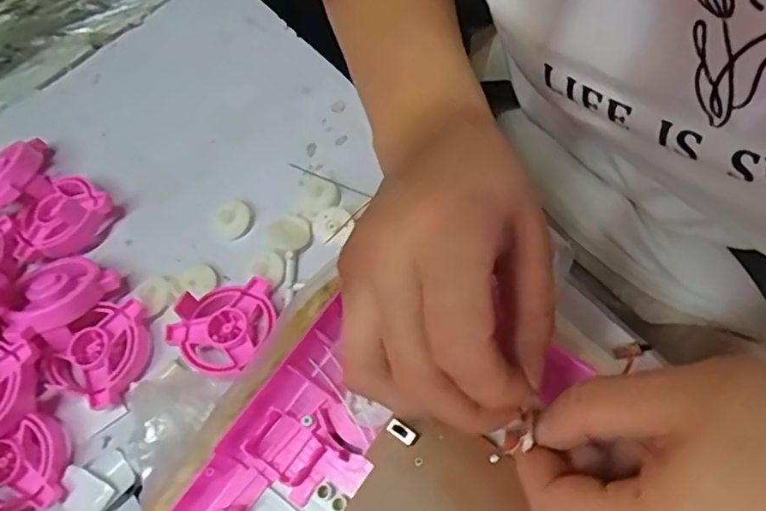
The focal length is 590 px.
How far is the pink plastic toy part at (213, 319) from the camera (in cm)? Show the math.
Endpoints: (166, 326), (273, 326)
Actual size ~ 5.5 cm
Size in the image = 273 - 166 = 107 px
Depth = focal length * actual size / size in the image = 590 * 5.5 / 107 = 30.3 cm
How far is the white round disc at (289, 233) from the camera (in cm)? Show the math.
Endpoints: (266, 233), (311, 233)
Actual size ~ 2.5 cm
Size in the image = 311 - 266 = 45 px
Depth = focal length * actual size / size in the image = 590 * 2.5 / 45 = 32.8 cm
